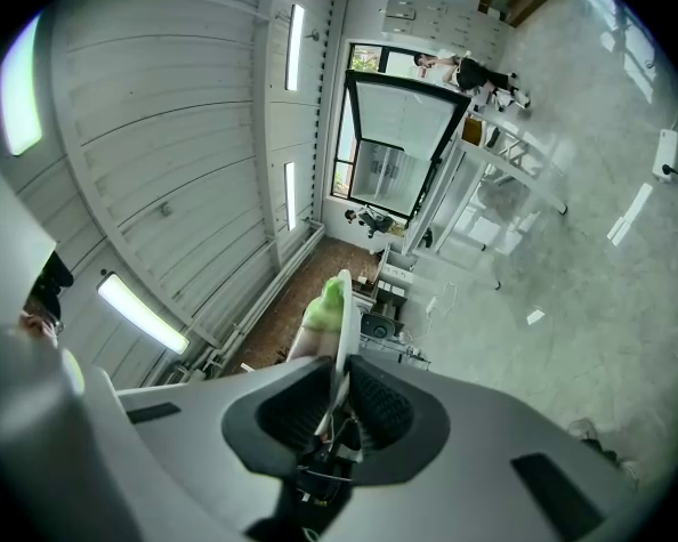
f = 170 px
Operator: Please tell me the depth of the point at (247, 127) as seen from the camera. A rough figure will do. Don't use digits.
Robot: One hundred seventy-two centimetres
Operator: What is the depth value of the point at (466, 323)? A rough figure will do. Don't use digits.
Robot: One hundred twenty-eight centimetres
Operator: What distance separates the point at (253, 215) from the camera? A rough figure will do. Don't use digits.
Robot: Two hundred sixty-eight centimetres
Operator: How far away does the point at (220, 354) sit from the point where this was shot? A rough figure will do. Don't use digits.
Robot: Two hundred thirty-eight centimetres
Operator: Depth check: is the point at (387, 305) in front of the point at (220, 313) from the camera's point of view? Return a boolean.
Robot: False
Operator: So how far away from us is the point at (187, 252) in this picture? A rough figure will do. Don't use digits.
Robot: One hundred seventy-one centimetres
